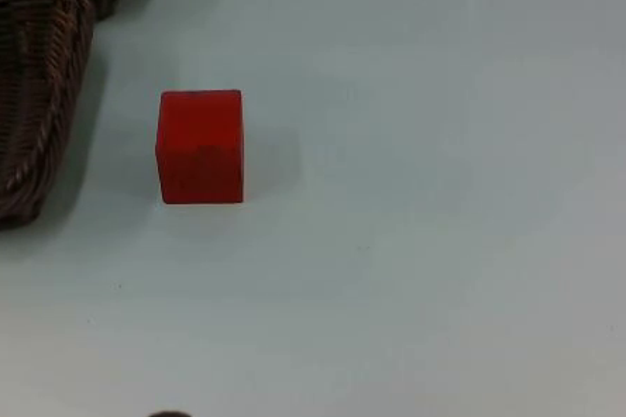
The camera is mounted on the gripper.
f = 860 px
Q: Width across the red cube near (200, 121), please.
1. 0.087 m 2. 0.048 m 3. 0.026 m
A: 2. 0.048 m
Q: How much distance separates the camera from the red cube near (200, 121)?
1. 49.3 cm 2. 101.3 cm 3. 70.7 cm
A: 1. 49.3 cm
